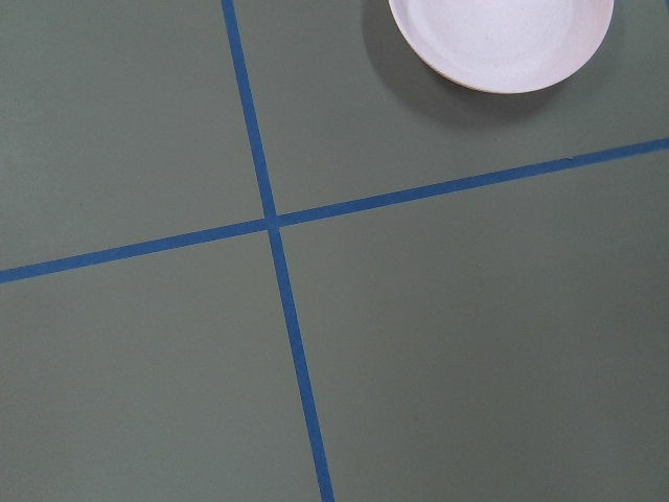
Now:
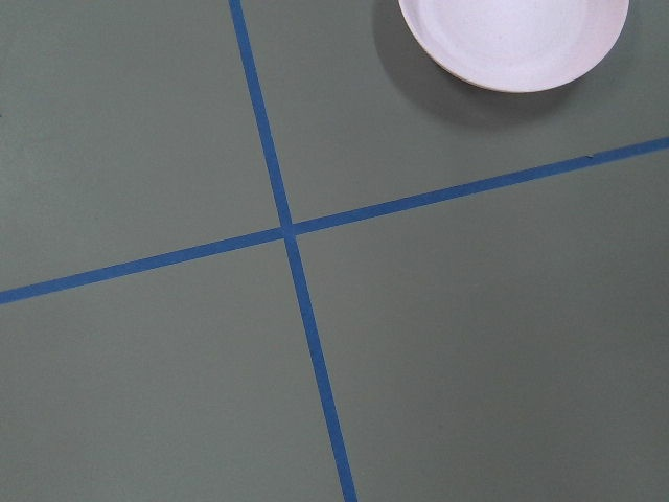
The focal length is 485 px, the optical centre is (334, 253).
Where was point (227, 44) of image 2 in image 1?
[217, 34]
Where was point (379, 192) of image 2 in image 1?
[364, 187]
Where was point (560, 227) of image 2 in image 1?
[540, 227]
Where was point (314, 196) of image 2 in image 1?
[298, 188]
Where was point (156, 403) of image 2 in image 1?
[136, 389]
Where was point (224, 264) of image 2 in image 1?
[207, 253]
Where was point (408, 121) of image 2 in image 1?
[394, 118]
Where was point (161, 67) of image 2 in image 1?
[150, 55]
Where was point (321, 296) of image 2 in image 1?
[303, 288]
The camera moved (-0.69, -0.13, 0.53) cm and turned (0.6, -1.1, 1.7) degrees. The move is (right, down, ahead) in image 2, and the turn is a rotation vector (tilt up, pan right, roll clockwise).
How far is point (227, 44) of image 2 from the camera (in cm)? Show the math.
In image 1: (217, 34)
Lens distortion: small
Corrected for the turn = (217, 34) rotated by (-0.6, 1.1, -1.7) degrees = (221, 44)
Disparity in x = 221 - 227 = -6 px, too small to triangulate
Depth ≈ 43.3 cm
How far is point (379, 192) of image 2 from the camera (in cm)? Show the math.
In image 1: (364, 187)
Lens distortion: small
Corrected for the turn = (364, 187) rotated by (-0.6, 1.1, -1.7) degrees = (371, 191)
Disparity in x = 371 - 379 = -8 px, too small to triangulate
Depth ≈ 42.0 cm
